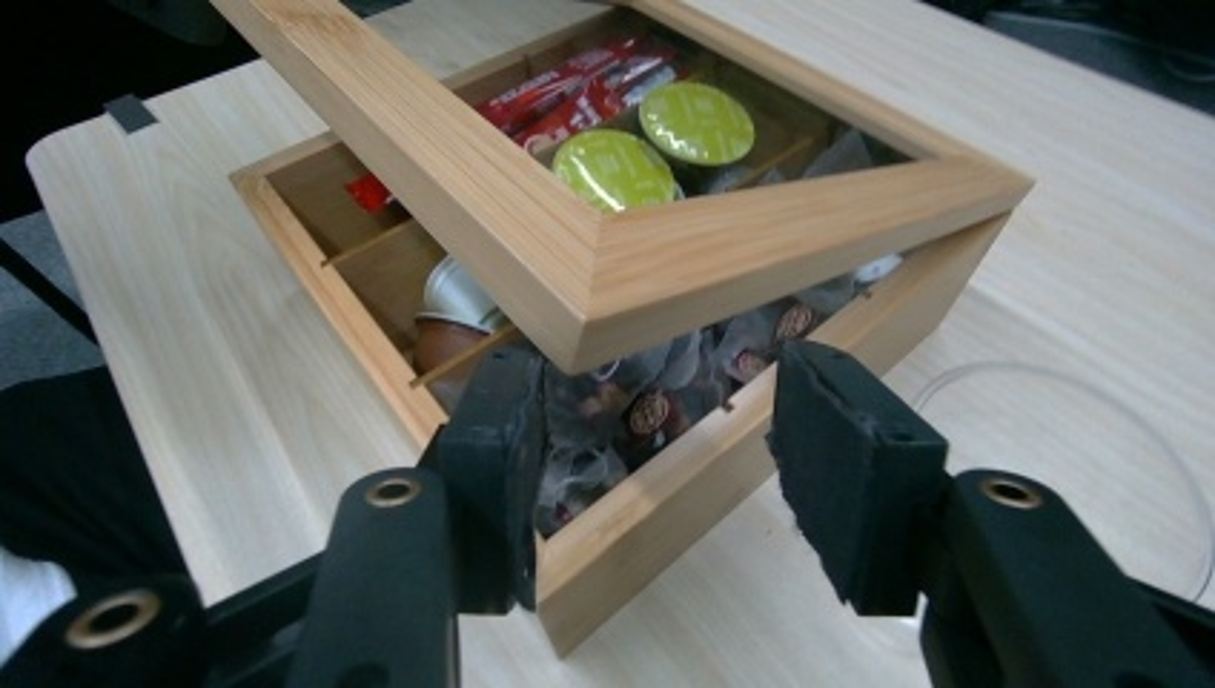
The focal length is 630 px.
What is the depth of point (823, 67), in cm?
44.1
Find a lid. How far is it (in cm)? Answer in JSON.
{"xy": [697, 124], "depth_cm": 27.6}
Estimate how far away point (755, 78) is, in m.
0.296
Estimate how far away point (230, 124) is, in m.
0.414
